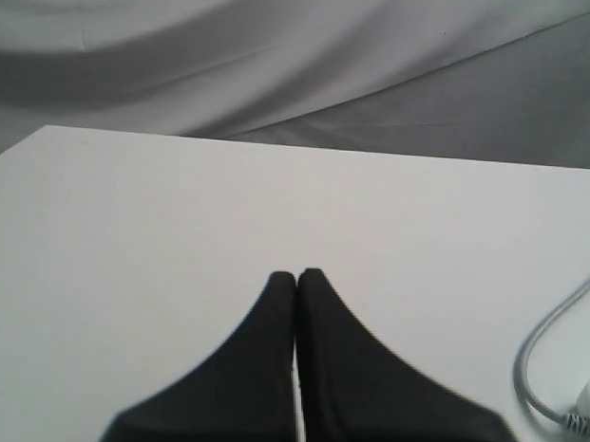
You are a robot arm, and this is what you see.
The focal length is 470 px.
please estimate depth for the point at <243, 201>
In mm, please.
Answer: 608 mm
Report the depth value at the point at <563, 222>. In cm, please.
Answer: 57.2 cm
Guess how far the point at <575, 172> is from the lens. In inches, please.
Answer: 26.5 in
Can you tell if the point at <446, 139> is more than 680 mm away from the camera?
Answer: yes
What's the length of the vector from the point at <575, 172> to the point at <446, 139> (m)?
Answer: 0.597 m
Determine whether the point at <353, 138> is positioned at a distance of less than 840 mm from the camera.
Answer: no
